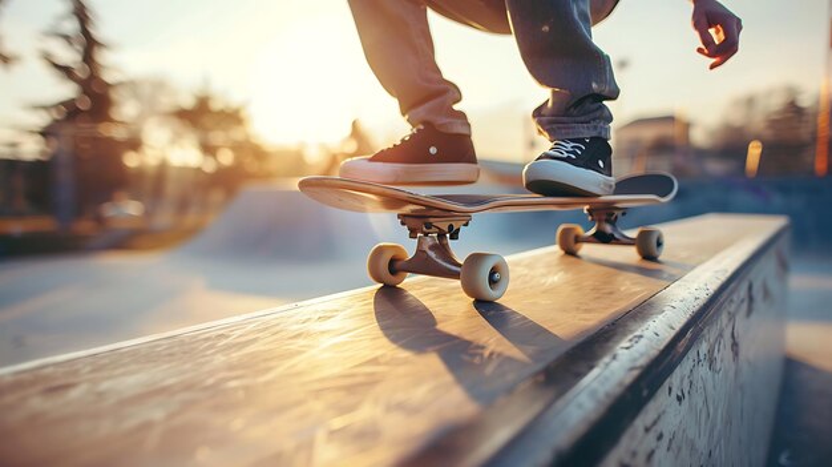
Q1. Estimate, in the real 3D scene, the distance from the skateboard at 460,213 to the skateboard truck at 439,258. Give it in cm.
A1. ~6.9cm

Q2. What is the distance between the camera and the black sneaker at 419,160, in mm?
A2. ~865mm

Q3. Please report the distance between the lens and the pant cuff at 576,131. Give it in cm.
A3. ~86.3cm

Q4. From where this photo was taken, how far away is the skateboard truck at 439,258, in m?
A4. ~0.806m

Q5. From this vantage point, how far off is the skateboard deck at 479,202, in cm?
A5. ~79.4cm

